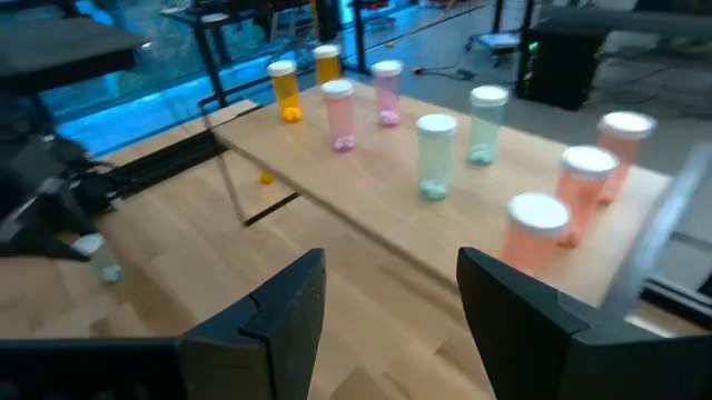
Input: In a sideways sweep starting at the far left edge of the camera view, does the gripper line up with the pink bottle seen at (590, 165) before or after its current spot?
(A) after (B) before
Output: A
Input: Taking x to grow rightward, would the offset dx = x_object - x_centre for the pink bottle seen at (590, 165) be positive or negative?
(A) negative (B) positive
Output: B
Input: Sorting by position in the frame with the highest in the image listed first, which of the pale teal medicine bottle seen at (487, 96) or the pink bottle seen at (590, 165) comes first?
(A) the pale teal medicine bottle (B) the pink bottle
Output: A
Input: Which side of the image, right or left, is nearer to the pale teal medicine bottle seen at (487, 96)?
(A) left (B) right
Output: B
